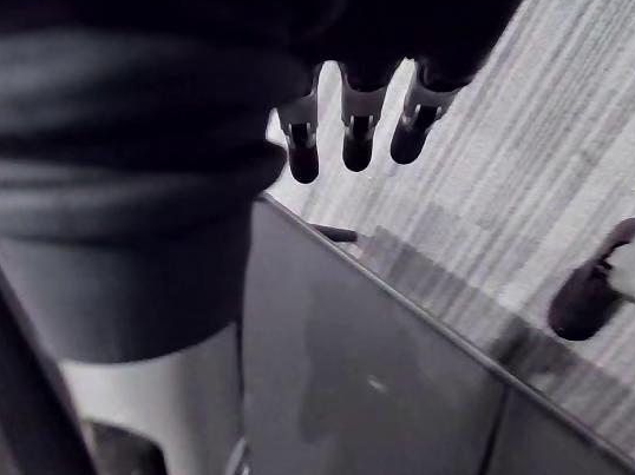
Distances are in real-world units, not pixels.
| point (241, 217) → point (176, 299) length | 0.7 inches |
| real distance point (473, 266) to point (113, 413) | 24.4 inches |
| point (521, 257)–point (578, 44) distance | 12.6 inches |
| point (176, 299) depth estimate | 2.3 inches |
